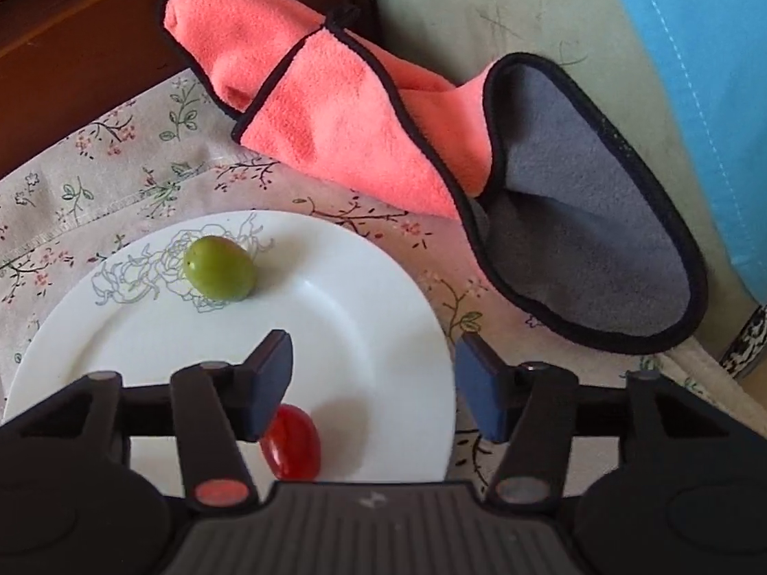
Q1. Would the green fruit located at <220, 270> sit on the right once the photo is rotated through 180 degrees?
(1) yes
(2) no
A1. 1

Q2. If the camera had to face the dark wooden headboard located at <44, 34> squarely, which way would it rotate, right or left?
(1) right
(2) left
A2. 2

